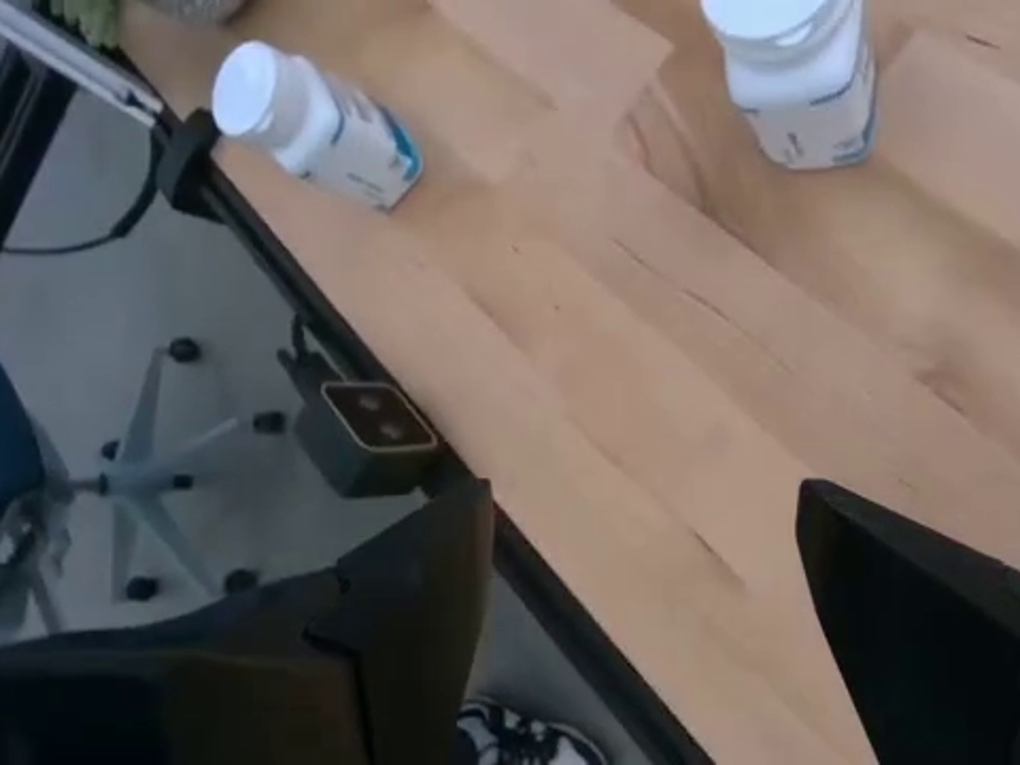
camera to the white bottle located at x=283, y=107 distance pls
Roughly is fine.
28 cm
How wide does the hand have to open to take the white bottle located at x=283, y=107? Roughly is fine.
5 cm
